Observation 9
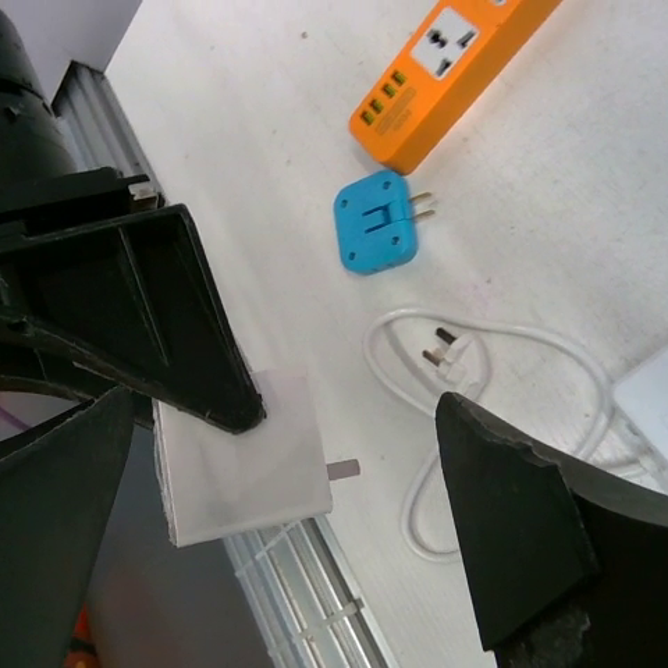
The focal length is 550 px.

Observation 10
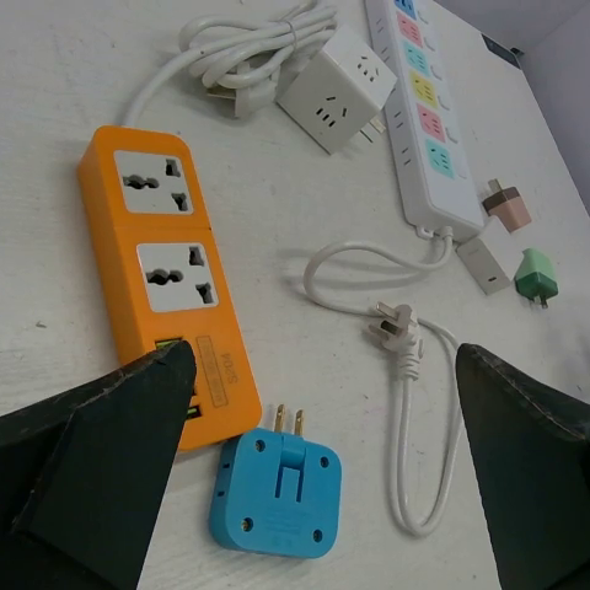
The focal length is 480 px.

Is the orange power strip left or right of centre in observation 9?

right

